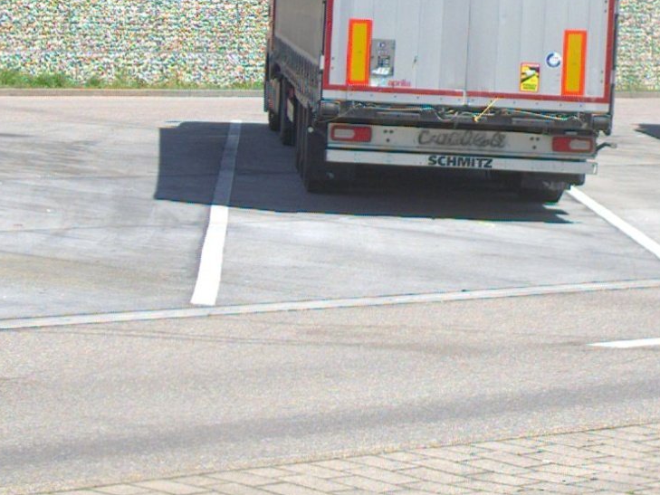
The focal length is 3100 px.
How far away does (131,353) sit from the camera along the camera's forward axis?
15815 millimetres

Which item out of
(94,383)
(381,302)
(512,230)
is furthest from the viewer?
(512,230)

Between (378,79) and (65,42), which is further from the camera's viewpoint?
(65,42)

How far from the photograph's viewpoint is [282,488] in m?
9.88

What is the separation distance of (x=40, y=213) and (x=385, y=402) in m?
12.1

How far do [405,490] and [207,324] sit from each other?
7842 mm

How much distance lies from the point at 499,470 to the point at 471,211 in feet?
56.4

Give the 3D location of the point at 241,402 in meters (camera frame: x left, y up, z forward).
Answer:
(0.38, -0.66, 13.47)

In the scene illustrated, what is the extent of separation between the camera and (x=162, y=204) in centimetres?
2681

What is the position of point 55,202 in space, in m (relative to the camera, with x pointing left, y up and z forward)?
(2.35, 0.38, 26.54)

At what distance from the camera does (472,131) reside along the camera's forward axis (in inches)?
1060

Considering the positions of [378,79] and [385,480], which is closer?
[385,480]

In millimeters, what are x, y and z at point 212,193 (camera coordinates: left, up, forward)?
(1084, 495, 28595)

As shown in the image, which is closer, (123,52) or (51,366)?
(51,366)

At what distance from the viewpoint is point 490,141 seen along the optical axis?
88.4ft

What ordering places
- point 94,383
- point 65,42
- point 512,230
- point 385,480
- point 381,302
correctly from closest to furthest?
point 385,480, point 94,383, point 381,302, point 512,230, point 65,42

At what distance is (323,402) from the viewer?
44.4ft

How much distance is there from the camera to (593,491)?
10.1 metres

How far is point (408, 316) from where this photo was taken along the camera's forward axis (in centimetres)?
1859

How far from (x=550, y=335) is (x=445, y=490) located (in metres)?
7.32

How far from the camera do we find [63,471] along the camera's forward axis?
11038 mm

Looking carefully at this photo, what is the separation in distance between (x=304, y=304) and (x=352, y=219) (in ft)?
22.2

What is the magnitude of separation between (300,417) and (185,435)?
3.13 feet
